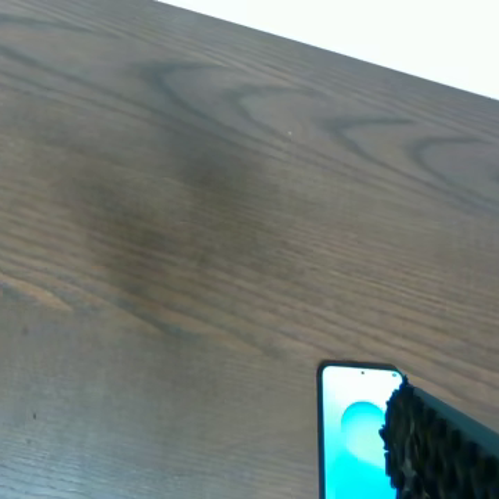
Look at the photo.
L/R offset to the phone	right by 14.5 centimetres
